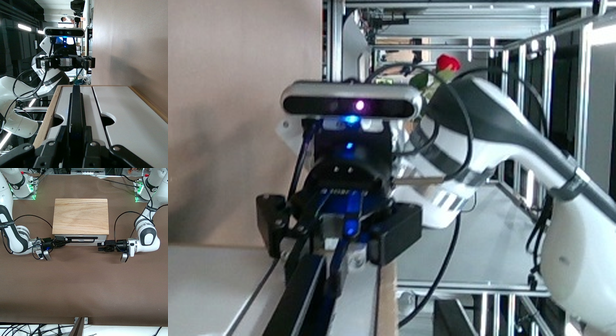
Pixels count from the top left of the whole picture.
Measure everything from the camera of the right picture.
1. how far away is the point at (332,309) from the camera in this shot
(in mm) Leave out the unit.
297
2. Is the point at (211,63) less than 1300 mm away from where the picture was taken?
yes
3. Verify: the point at (337,27) has smaller depth from the camera than the point at (225,105).
no
4. distance from camera to the point at (222,332) (mm)? Leave out the unit.
277
5. Ranking the point at (314,306) and the point at (609,230) by distance from the camera, which comes out farther?
point at (609,230)
6. Not the pixel distance, the real one: how far is the point at (222,332) from the point at (337,27) (mm)? Leave out the unit.
1891
